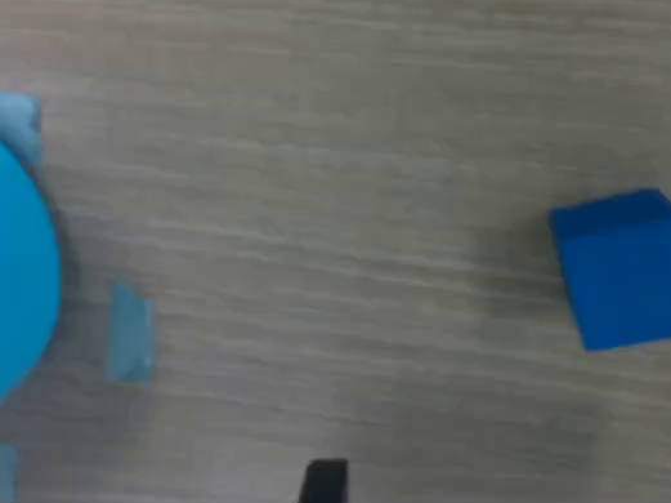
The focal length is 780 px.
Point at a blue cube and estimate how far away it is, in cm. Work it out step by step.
Location: (625, 250)
Edge pixels: (613, 197), (644, 341)
Apparent size = sqrt((644 - 613)**2 + (341 - 197)**2) = 147 px
Physical size ~ 3.3 cm
Depth = focal length * physical size / apparent size = 780 * 3.3 / 147 = 17.5 cm
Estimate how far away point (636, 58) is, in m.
0.175
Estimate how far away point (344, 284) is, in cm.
19.2
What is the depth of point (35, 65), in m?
0.183
